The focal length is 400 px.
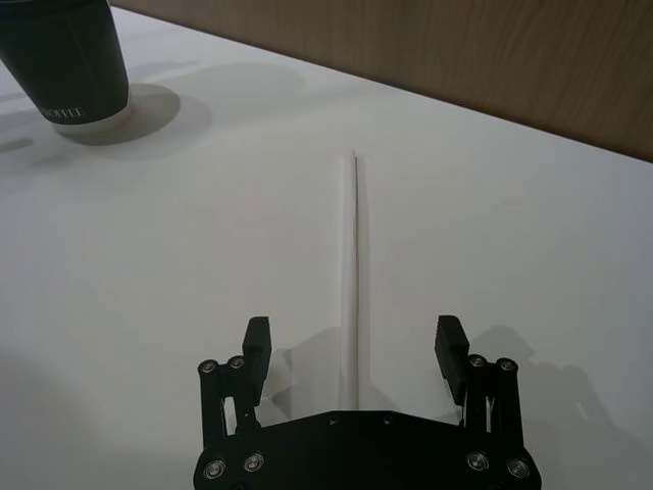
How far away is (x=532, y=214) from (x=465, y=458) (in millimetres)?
202

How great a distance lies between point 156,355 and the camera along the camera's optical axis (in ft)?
0.64

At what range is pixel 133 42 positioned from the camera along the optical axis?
42.1cm

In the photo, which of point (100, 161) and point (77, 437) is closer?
point (77, 437)

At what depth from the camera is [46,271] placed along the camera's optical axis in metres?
0.22

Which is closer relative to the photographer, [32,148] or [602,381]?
[602,381]

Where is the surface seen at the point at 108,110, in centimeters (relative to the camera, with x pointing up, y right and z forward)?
(9.9, -16.3, 29.4)

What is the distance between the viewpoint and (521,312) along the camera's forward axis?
0.705ft

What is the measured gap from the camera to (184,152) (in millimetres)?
290

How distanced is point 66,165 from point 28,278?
0.313 ft

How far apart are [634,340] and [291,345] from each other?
0.18 meters

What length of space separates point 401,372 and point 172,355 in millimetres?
111

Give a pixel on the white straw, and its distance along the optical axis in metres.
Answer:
[352,224], 0.249 metres

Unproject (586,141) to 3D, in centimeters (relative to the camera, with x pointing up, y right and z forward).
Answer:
(7.9, 19.7, 30.4)

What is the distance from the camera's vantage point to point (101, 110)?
29.1 centimetres

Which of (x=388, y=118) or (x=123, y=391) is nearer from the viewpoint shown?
(x=123, y=391)

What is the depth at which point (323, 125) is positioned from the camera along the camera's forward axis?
0.32 metres

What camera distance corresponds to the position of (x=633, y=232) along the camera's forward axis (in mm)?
254
